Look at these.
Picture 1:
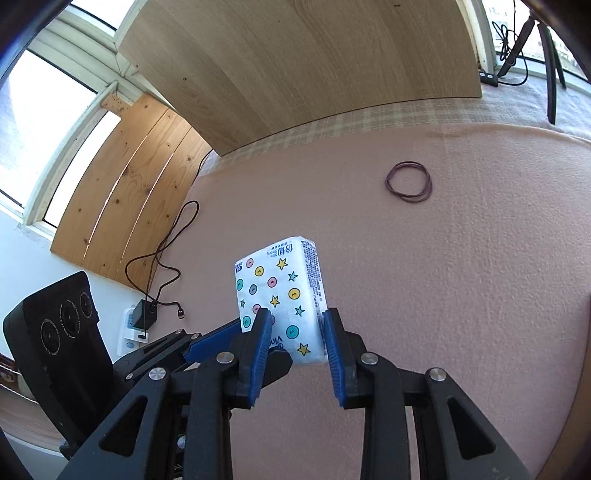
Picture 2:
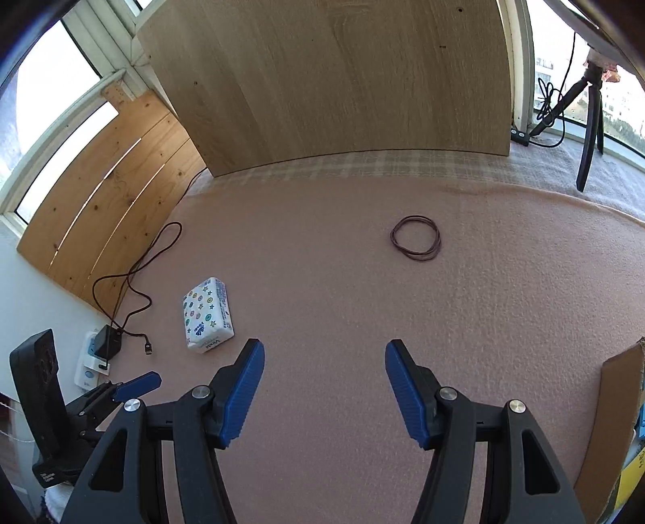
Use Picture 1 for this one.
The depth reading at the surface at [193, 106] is 365 mm.
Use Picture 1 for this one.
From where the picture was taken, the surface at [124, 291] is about 413 mm away.
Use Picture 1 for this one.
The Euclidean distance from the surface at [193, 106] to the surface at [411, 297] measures 507 mm.
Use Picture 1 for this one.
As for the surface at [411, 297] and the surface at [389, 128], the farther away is the surface at [389, 128].
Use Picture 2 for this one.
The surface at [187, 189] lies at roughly 495 mm from the camera.
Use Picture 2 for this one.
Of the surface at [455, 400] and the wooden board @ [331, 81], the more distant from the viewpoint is the wooden board @ [331, 81].
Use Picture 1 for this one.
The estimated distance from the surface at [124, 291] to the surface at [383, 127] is 596 mm.
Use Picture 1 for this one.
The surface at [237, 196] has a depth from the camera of 375 mm.
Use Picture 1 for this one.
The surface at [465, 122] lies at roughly 187 mm from the camera.
